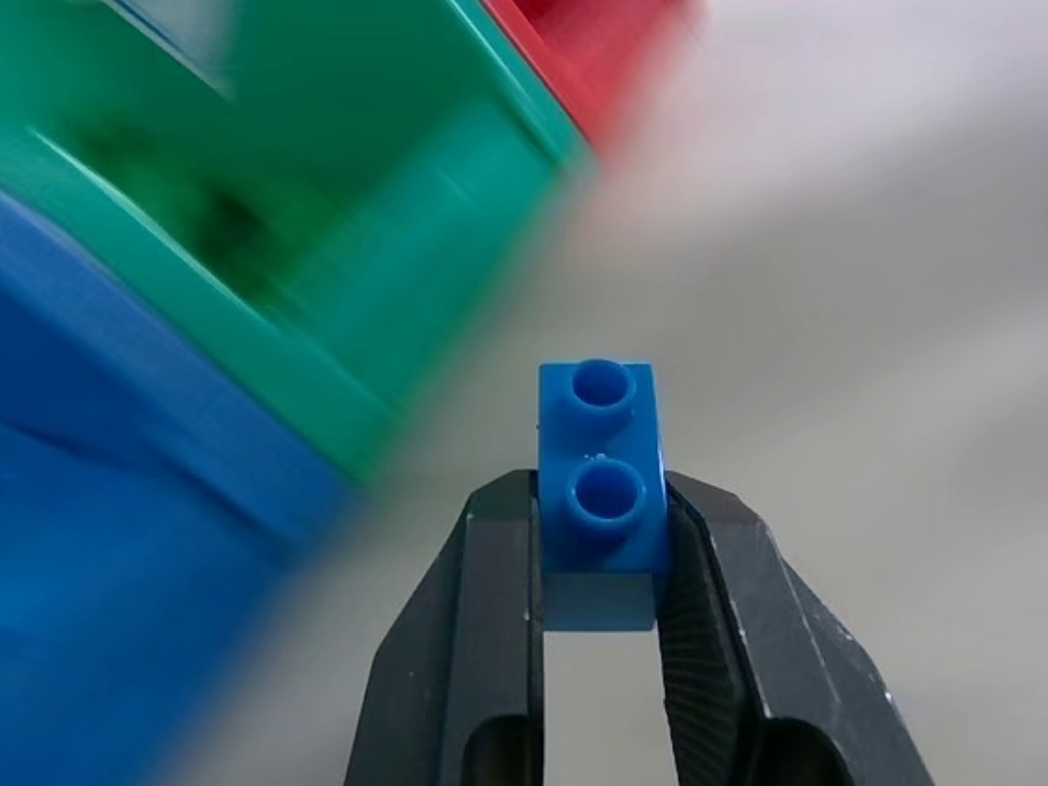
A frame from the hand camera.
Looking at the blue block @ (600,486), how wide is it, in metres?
Approximately 0.015 m.

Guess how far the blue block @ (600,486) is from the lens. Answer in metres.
0.086 m.

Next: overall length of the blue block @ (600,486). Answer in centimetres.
Maybe 3.5 cm.

